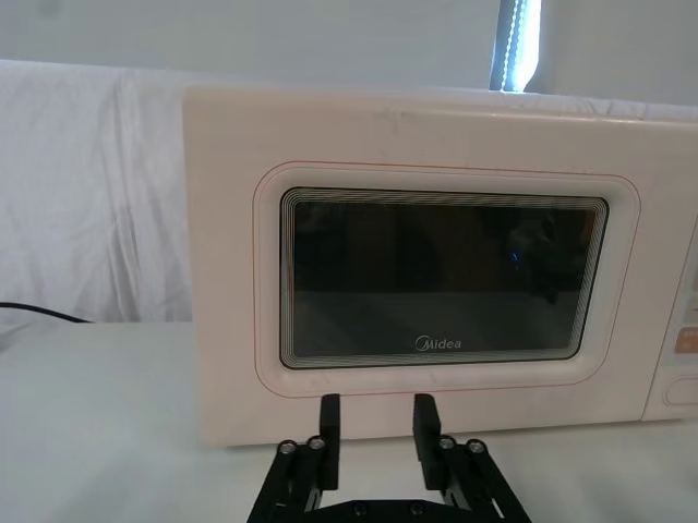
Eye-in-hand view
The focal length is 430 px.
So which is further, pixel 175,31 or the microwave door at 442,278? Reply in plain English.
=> Farther: pixel 175,31
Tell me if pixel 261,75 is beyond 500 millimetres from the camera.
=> yes
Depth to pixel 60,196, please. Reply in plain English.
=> Roughly 547 millimetres from the viewpoint.
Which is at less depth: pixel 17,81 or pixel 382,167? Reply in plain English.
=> pixel 382,167
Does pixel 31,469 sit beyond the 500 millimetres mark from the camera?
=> no
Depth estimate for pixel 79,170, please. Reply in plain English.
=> Roughly 542 millimetres.
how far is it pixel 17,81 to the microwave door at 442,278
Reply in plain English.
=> About 552 millimetres, straight-line.
